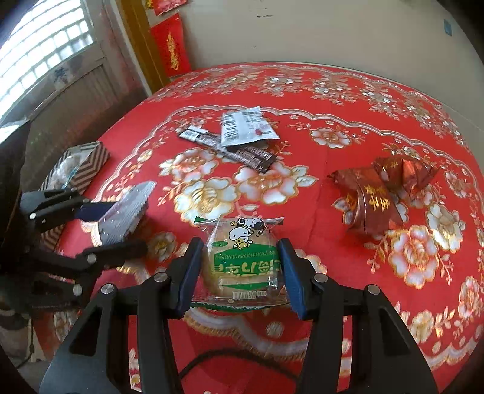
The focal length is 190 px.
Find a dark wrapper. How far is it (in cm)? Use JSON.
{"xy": [375, 214], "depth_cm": 10.8}
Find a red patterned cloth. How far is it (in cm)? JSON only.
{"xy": [333, 118], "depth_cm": 21.8}
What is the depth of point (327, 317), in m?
0.053
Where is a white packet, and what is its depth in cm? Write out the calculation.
Pixel: (246, 126)
Edge pixels: (221, 129), (268, 122)
Size in the image = sqrt((268 - 221)^2 + (129 - 122)^2) = 48 px
Real size: about 5.5 cm
Depth = focal length * real size / size in the image = 190 * 5.5 / 48 = 21.8 cm
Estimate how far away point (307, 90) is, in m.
0.281
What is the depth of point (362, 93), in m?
0.259
